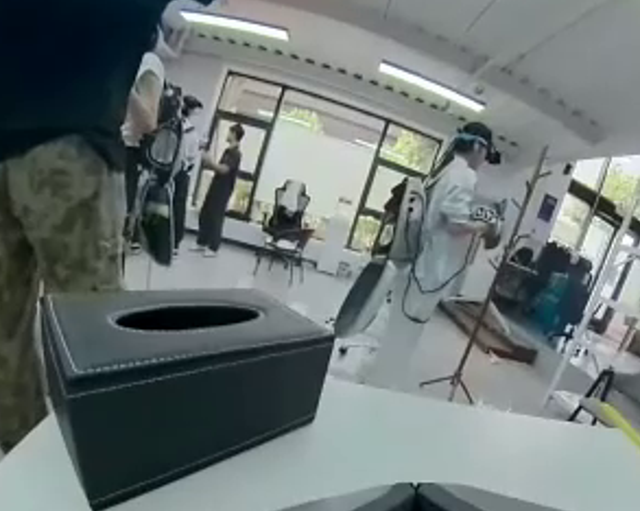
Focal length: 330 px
Depth reading at the spot at pixel column 392, row 405 (meters)?
approx. 0.37 m
Which one is farther, camera-wise: the spot at pixel column 638, row 123 or the spot at pixel column 601, row 474?
the spot at pixel column 638, row 123
Could you figure out which of the spot at pixel column 638, row 81 and the spot at pixel column 311, row 361 is farther away?
the spot at pixel column 638, row 81
Between the spot at pixel column 392, row 405 and the spot at pixel column 601, row 474, what's the distance (meters)?
approx. 0.31 m
Depth to the spot at pixel column 219, row 147, please. (Unit: meters)
approx. 5.01 m
